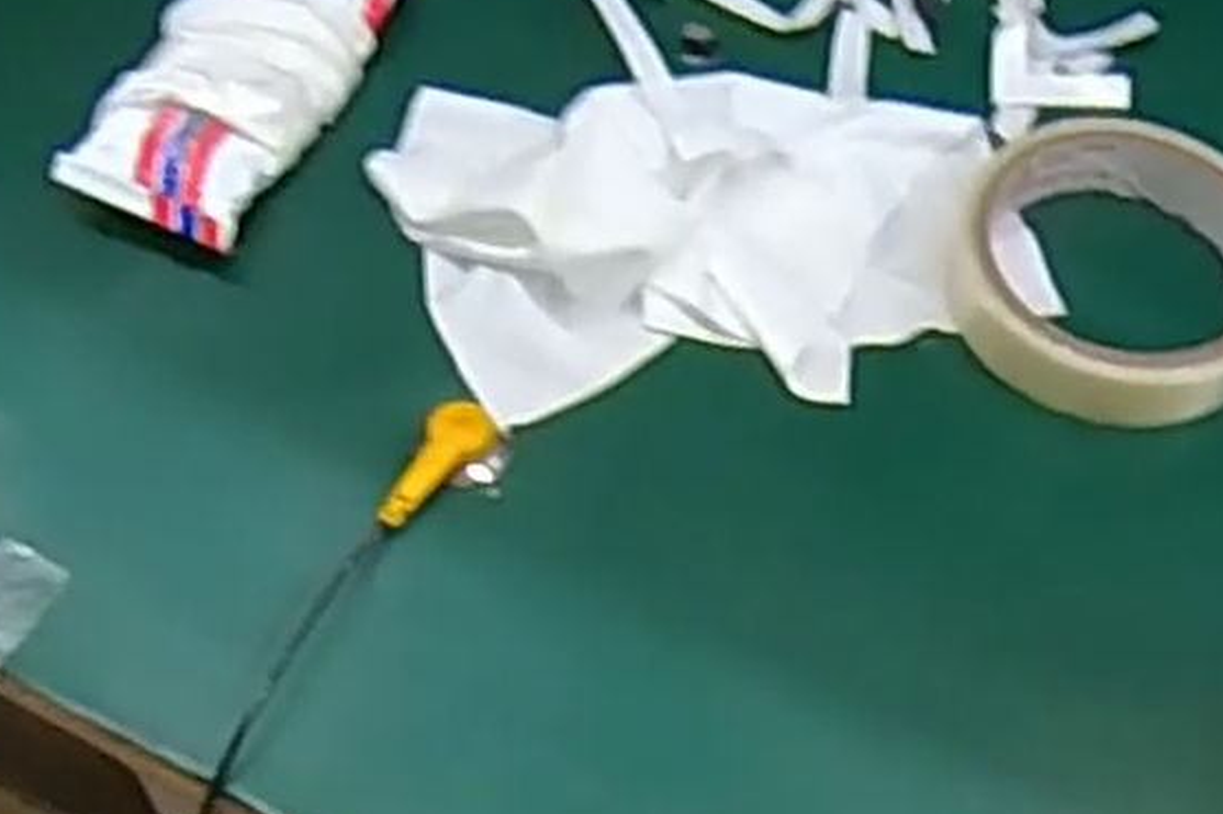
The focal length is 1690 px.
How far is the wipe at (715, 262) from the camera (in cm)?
46.7
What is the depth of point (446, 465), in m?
0.429
